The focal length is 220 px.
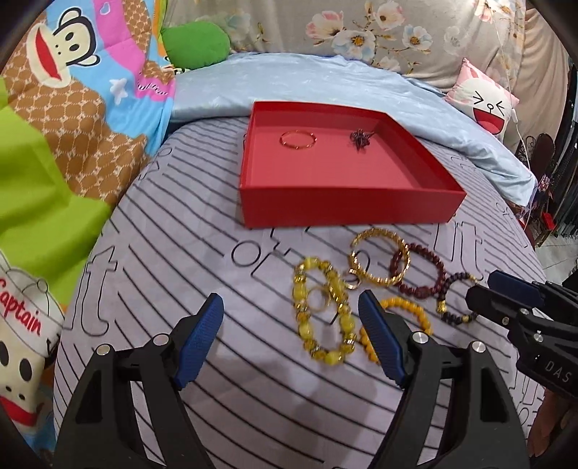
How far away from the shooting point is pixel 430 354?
5.8 cm

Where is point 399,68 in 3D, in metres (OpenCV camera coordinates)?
(0.586, -0.887, 0.832)

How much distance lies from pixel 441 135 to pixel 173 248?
0.545 m

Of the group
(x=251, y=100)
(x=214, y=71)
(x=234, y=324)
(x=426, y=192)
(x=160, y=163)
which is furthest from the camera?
(x=214, y=71)

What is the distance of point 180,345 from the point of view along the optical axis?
6.9cm

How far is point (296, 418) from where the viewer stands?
10.8cm

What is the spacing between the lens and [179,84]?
1.453 ft

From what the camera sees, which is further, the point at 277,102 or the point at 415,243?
the point at 277,102

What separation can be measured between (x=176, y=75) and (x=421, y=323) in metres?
0.936

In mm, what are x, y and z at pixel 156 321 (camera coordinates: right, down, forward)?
(-103, 68, 141)

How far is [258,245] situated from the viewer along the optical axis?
194 mm

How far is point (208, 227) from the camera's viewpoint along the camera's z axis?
20.4 cm

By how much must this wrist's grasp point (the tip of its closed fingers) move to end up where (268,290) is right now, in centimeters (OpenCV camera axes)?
(-1.5, 0.9, 3.8)

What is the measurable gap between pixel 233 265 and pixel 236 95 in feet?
1.155

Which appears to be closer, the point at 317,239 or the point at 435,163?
the point at 317,239

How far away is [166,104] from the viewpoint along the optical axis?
329 mm

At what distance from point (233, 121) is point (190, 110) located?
9.0 cm

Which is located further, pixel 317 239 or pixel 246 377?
pixel 317 239

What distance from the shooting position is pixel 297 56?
0.782m

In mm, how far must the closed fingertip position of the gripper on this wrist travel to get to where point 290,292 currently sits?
40

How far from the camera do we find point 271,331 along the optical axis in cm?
14.8

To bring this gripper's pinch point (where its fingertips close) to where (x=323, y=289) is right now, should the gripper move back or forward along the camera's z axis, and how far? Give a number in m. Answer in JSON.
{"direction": "forward", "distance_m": 0.040}

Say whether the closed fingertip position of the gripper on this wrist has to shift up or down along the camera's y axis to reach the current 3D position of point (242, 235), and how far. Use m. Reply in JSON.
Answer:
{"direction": "up", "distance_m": 0.034}

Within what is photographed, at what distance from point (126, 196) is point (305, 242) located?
229 mm

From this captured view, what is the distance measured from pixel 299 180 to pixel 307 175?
17 mm

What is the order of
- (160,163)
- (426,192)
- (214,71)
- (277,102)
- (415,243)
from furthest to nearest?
(214,71) → (277,102) → (160,163) → (415,243) → (426,192)

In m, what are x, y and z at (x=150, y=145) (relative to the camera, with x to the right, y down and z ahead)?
(-0.242, -0.156, 0.311)
